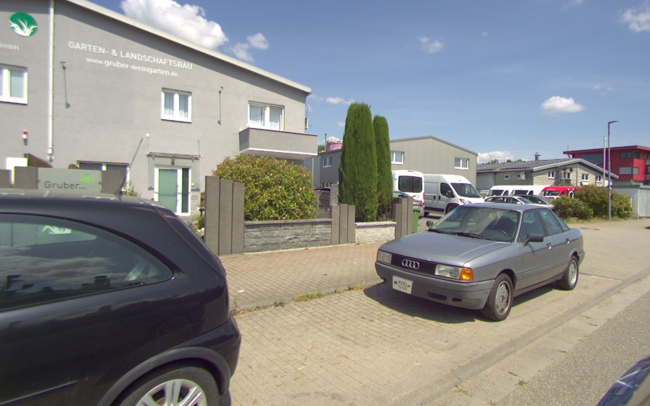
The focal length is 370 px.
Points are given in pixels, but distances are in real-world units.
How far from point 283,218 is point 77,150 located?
1020cm

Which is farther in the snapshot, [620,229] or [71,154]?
[620,229]

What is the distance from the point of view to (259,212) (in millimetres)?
8596

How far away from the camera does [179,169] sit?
1593cm

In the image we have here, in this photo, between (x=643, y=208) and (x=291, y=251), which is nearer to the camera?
(x=291, y=251)

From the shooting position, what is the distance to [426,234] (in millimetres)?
5301

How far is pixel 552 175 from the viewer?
149 ft

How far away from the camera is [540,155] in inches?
2102

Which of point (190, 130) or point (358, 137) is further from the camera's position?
point (190, 130)

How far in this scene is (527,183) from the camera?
3652 cm

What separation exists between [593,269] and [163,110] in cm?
1583

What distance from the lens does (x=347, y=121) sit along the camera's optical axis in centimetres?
1151

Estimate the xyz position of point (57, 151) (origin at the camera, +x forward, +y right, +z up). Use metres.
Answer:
(13.80, -9.89, 1.81)

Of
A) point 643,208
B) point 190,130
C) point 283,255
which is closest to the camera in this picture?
point 283,255

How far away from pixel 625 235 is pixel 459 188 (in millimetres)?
8034

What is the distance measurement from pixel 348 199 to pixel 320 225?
1.83 m

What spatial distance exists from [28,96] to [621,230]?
24643 mm

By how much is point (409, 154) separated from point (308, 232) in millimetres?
31377

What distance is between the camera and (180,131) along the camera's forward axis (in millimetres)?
15794

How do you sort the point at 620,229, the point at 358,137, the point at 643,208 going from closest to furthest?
the point at 358,137
the point at 620,229
the point at 643,208

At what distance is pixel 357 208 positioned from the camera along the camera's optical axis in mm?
10416

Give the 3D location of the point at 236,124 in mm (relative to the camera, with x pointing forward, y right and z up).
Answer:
(16881, -4031, 3442)

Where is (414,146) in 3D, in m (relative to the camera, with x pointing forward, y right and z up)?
(38.64, 9.41, 5.72)
